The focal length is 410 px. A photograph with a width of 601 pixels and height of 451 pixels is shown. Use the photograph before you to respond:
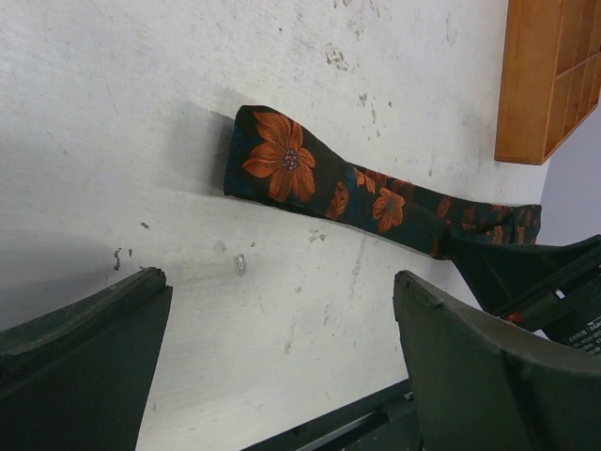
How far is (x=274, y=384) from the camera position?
0.240m

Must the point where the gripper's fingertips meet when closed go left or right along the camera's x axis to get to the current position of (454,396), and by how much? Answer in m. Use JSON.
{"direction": "right", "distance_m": 0.043}

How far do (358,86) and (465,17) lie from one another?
0.164 metres

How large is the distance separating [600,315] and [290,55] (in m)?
0.278

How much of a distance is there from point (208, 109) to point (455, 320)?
0.127m

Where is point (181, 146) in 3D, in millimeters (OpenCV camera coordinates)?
(-48, -32, 162)

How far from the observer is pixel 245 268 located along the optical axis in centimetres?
20.3

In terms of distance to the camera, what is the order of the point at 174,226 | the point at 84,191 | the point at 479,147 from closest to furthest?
the point at 84,191, the point at 174,226, the point at 479,147

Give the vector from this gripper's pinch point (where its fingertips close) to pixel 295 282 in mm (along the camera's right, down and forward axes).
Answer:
(5, 14, 86)

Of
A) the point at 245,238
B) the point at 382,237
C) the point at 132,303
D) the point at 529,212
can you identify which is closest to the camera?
the point at 132,303

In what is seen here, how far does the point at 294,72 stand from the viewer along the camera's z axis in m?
0.202

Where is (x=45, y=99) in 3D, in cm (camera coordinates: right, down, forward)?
(-7.9, -3.9, 12.3)

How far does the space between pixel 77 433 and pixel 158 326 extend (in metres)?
0.050

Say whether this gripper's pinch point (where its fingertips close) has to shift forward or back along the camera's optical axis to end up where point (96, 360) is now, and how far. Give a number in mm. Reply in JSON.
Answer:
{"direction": "back", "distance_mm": 55}

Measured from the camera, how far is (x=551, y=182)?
2.477 feet

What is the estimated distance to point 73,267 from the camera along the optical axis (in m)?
0.139

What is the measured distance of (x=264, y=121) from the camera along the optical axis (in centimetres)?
16.9

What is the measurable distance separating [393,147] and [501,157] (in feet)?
0.779

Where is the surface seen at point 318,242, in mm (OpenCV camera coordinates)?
(11, 11, 245)

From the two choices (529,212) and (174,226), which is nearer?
(174,226)

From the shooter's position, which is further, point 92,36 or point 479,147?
point 479,147

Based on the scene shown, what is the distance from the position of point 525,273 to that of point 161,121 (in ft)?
0.954

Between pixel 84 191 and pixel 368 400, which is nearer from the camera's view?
pixel 84 191

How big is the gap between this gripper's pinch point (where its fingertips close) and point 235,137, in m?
0.062

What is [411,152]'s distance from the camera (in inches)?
12.31

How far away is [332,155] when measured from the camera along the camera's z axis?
212mm

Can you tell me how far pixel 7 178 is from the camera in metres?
0.119
